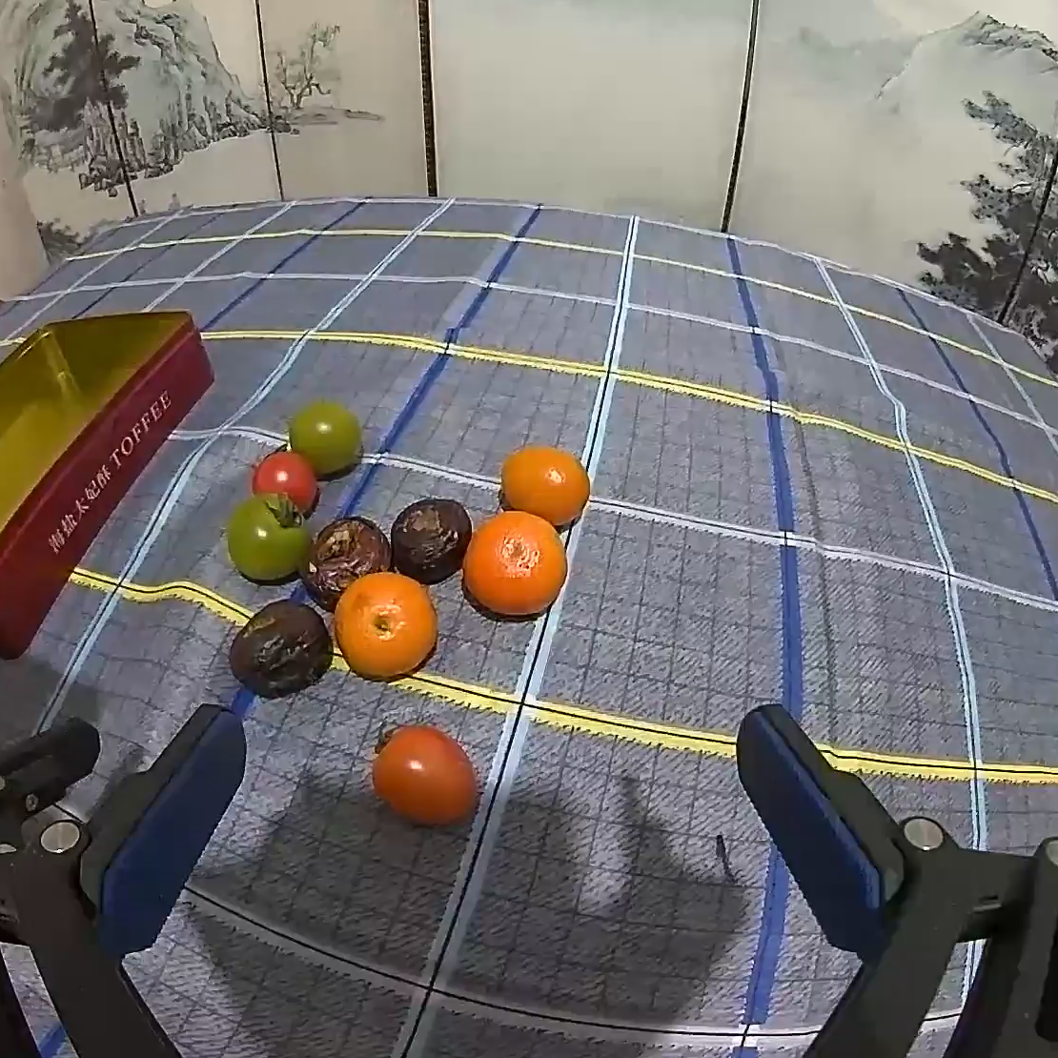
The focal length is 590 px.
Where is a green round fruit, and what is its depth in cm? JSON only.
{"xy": [264, 535], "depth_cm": 22.6}
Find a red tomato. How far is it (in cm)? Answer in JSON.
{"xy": [285, 471], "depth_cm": 25.5}
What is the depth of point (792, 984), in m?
0.13
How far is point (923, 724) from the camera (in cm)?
19.1
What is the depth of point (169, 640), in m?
0.21
